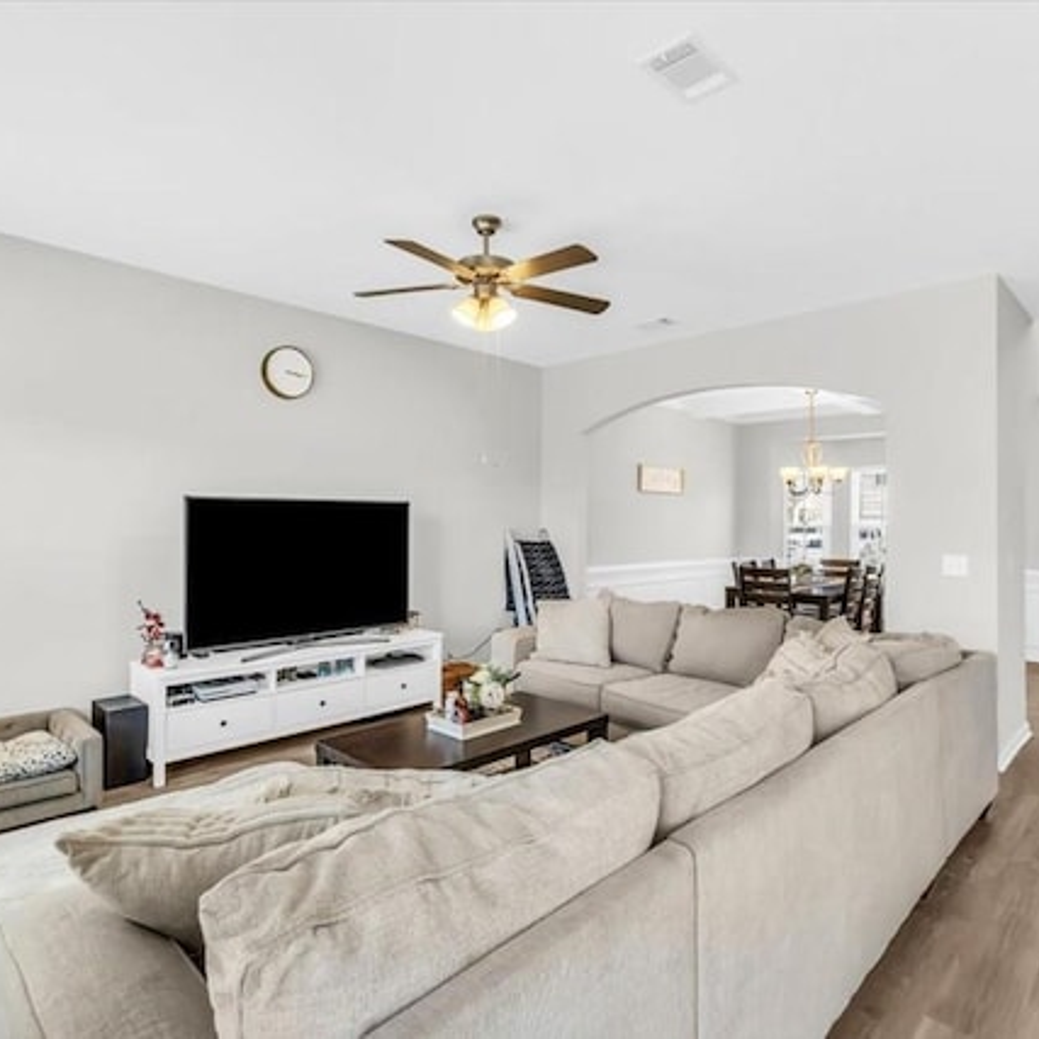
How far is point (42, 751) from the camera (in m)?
3.178
